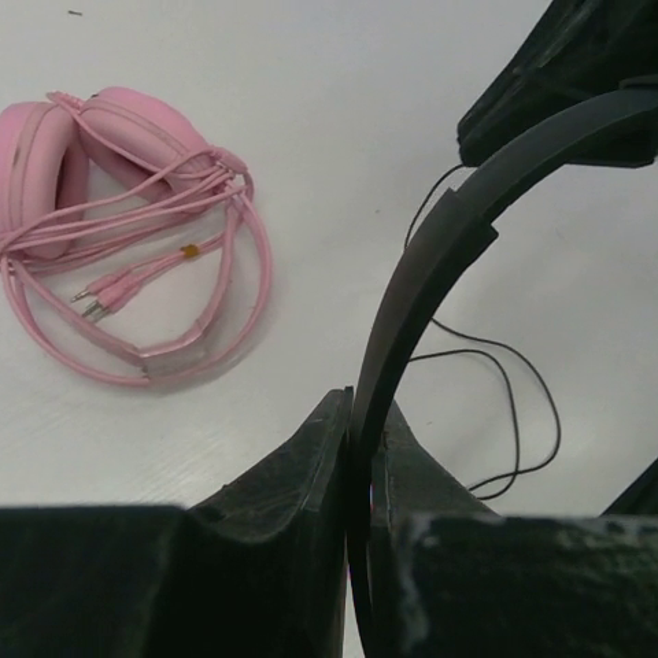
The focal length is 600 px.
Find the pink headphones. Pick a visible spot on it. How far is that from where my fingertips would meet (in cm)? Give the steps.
Where the fingertips would meet: pixel (367, 401), depth ≈ 14.9 cm
Pink headphones: pixel (118, 129), depth ≈ 39.2 cm
Forward = object depth - fingertip depth = 39.2 - 14.9 = 24.3 cm
Right of the fingertips ≈ -17.3 cm
Down from the fingertips ≈ -15.3 cm
Total distance = √(forward² + right² + down²) = √(24.3² + (-17.3)² + (-15.3)²) = 33.5 cm
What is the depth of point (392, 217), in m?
0.540
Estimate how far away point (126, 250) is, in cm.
46.4
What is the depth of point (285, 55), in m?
0.574
